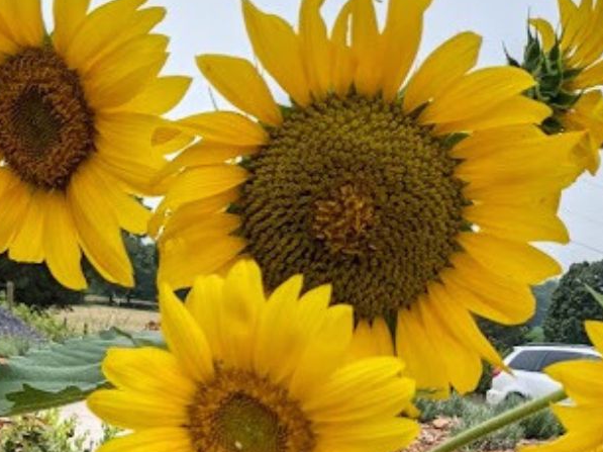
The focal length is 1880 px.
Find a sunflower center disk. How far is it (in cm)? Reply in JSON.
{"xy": [354, 202], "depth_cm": 90.3}
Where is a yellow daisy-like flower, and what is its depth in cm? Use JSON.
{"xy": [376, 177], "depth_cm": 91.4}
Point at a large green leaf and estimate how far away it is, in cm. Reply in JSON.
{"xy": [26, 382], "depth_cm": 96.6}
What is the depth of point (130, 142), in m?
0.943
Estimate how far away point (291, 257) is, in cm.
92.1
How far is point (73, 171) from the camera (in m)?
0.962
